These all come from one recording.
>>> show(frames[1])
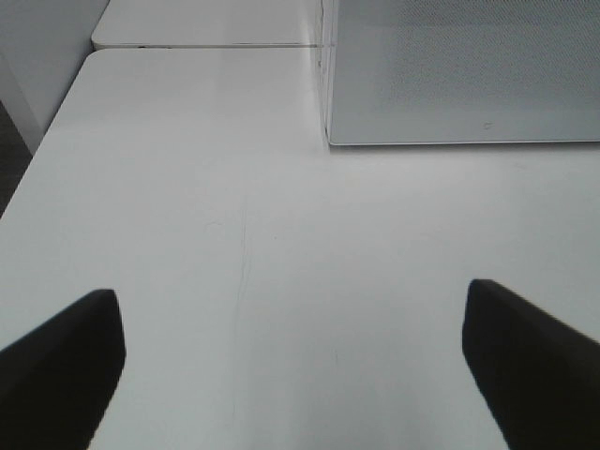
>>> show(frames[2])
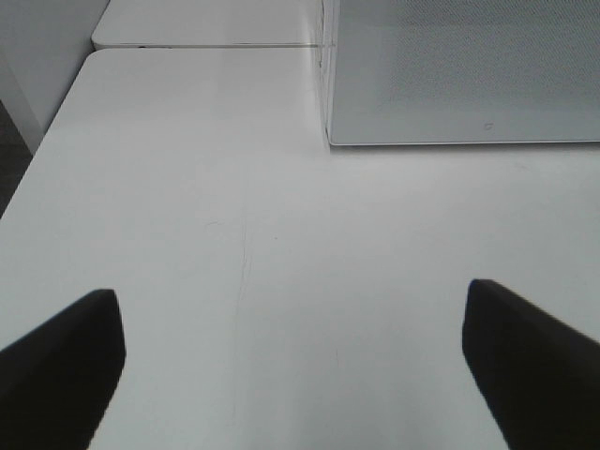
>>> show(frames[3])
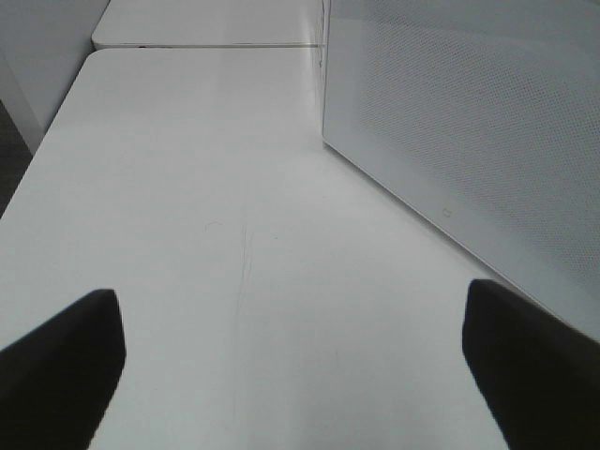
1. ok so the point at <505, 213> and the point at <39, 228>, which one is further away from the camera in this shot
the point at <39, 228>
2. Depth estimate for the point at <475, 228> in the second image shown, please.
approx. 44.4 cm
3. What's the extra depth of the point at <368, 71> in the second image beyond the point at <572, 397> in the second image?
approx. 34.9 cm
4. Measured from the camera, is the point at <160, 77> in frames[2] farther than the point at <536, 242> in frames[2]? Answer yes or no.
yes
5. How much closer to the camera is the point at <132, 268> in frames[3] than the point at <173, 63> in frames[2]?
23.7 cm
